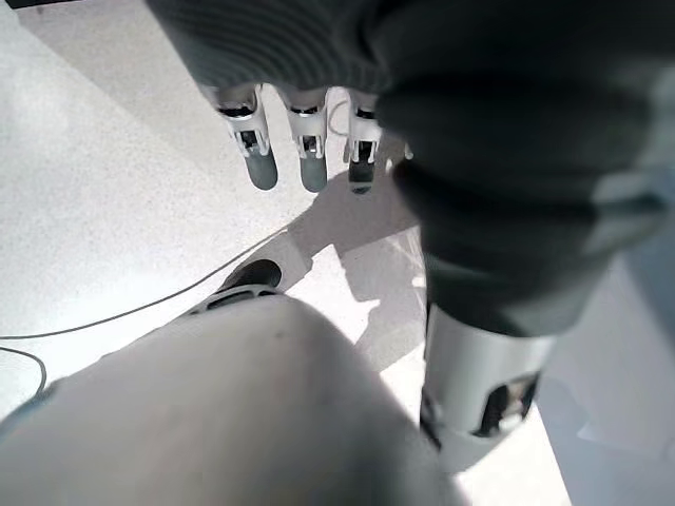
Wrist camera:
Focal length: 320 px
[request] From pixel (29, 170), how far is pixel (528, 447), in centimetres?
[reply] Just about 118.5 centimetres.
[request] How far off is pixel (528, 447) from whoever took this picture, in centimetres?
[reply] Estimated at 78.8 centimetres.
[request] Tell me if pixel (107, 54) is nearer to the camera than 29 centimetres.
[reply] no
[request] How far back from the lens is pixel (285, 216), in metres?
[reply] Depth: 0.678 metres.
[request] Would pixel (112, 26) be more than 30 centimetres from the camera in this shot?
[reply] yes
